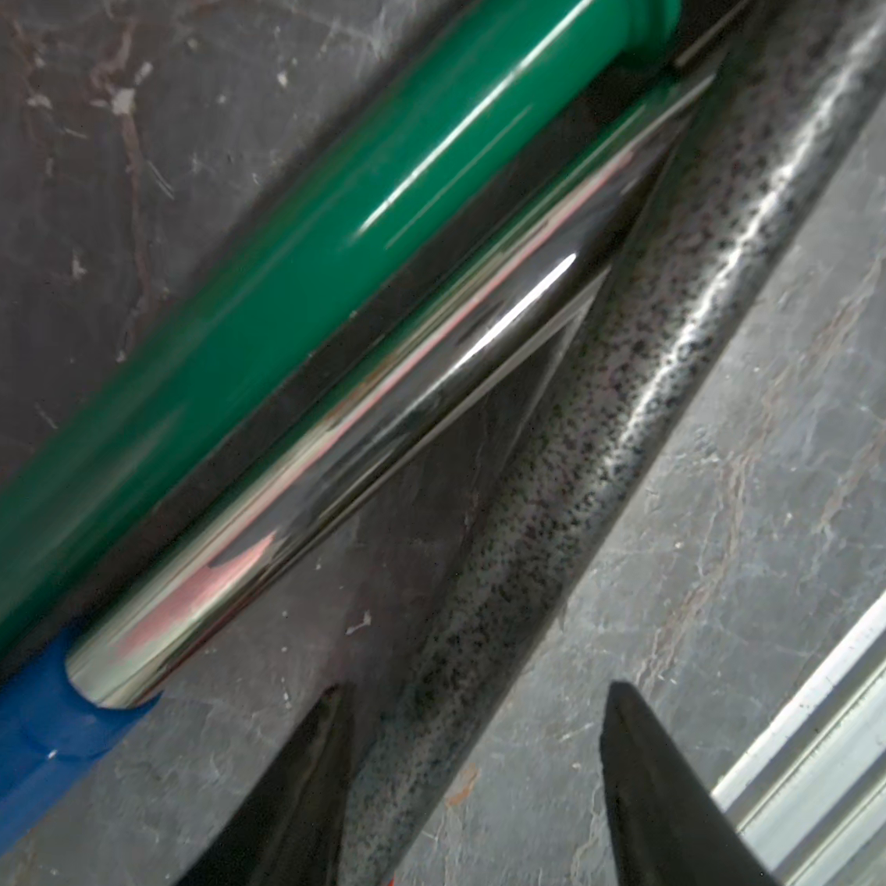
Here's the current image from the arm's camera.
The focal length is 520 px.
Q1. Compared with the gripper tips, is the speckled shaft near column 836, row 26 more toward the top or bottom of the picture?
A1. The speckled shaft near column 836, row 26 is nearer the top of the picture than the gripper tips.

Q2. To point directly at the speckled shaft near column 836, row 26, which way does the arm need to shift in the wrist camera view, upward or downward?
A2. Head up to aim at the speckled shaft.

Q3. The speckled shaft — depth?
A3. It's about 2.7 inches away.

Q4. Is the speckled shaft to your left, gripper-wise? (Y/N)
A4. N

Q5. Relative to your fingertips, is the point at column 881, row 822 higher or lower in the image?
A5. In the image, the point at column 881, row 822 appears lower than the fingertips.

